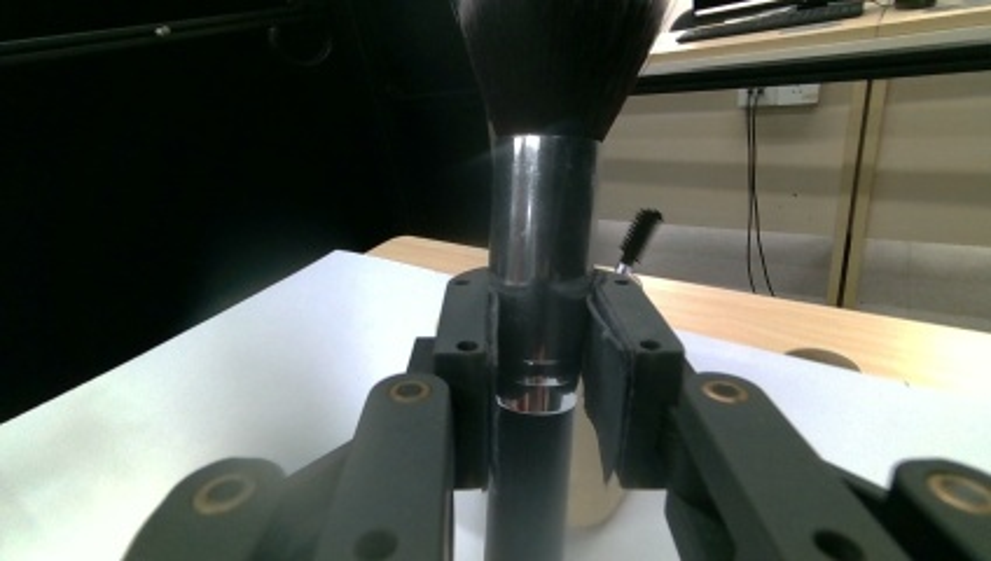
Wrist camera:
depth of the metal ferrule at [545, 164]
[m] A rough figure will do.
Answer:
Around 0.08 m
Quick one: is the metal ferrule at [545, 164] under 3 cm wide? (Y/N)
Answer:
Y
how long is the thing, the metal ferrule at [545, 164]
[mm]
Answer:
Around 46 mm
